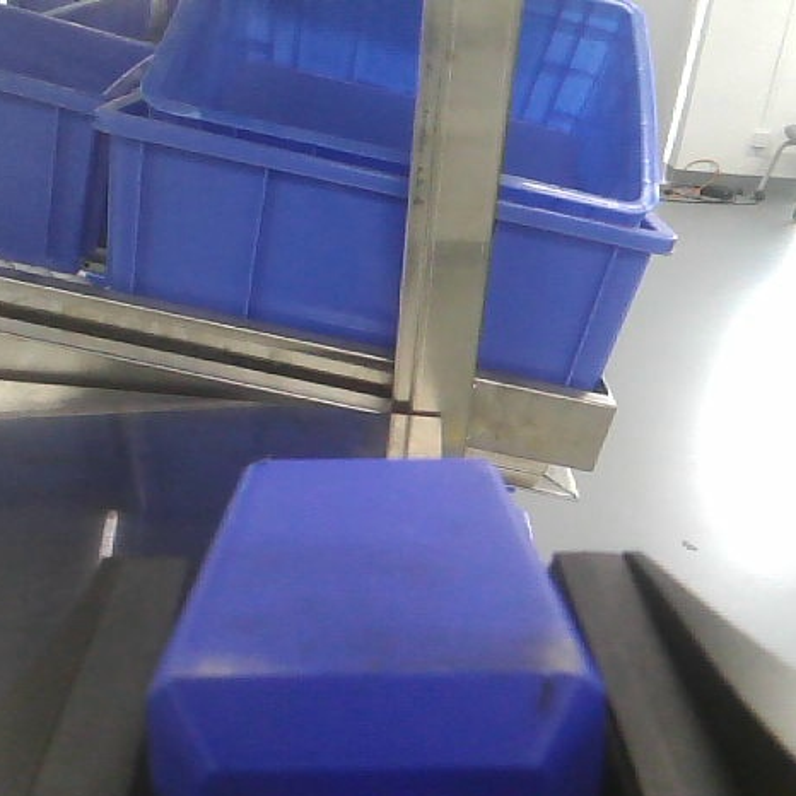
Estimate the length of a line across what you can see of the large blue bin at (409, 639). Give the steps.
Real size ≈ 4.0 cm
Opposite edges: (171, 639), (579, 639)
Size in pixels = 579 - 171 = 408 px
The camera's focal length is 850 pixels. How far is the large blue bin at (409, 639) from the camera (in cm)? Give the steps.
Distance = focal length × real size / size in pixels = 850 × 4.0 / 408 = 8.3 cm
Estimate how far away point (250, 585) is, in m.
0.093
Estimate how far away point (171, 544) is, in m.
0.517
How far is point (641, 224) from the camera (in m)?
0.722
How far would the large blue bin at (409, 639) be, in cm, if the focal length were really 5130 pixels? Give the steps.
Distance = focal length × real size / size in pixels = 5130 × 4.0 / 408 = 50.3 cm
